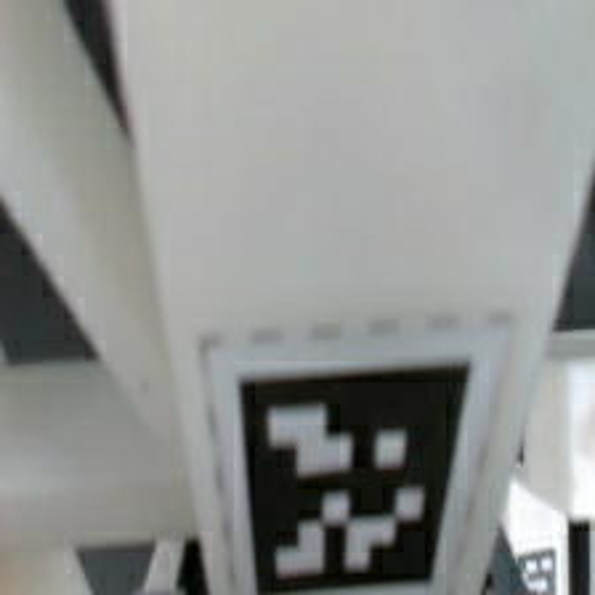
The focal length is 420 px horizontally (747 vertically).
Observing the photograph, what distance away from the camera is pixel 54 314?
186mm

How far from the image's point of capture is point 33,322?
0.606 feet

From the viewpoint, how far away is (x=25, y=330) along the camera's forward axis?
184 mm

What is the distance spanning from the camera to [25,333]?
18.4cm

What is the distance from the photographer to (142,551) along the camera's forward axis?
7.51 inches

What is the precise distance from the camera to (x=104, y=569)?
0.616 feet

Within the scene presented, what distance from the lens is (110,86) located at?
0.621ft

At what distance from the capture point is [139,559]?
19.0 cm
